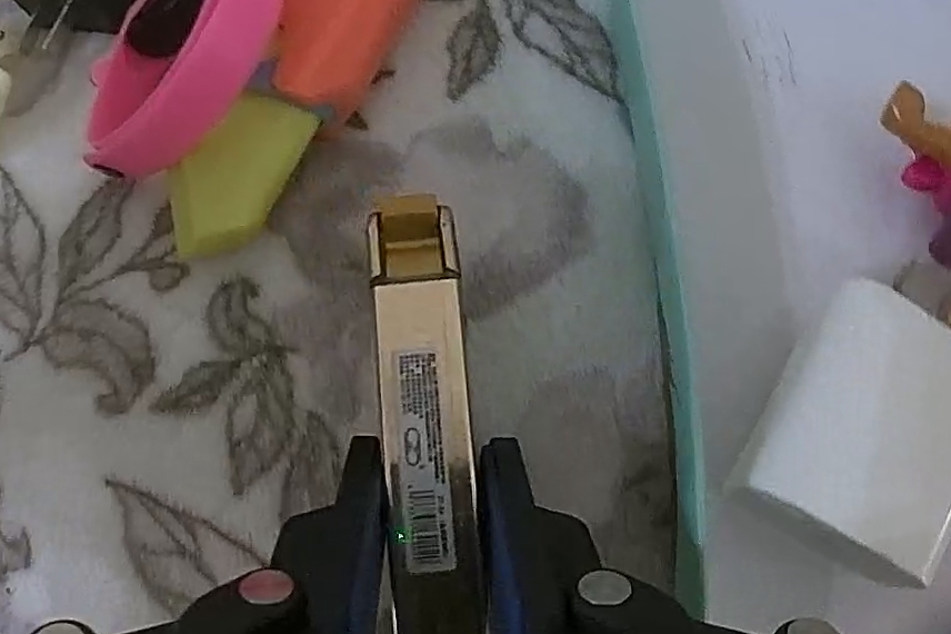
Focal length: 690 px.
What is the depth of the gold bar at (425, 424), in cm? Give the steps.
Actual span ≈ 1.4 cm
Opposite edges: (382, 427), (470, 422)
Apparent span = sqrt((470 - 382)^2 + (427 - 422)^2) = 88 px
Depth = focal length * actual span / apparent span = 690 * 1.4 / 88 = 11.0 cm
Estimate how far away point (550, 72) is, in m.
0.15
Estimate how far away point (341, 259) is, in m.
0.14
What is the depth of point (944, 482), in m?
0.09
